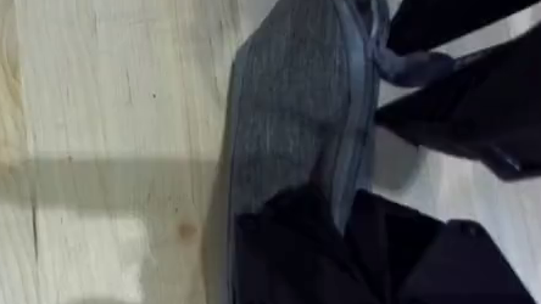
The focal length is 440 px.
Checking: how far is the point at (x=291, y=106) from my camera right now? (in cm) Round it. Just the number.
20
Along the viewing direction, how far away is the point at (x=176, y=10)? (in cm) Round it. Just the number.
28
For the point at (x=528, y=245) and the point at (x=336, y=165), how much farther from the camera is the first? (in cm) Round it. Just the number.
13
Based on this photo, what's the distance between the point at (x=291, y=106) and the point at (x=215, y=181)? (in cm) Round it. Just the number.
9
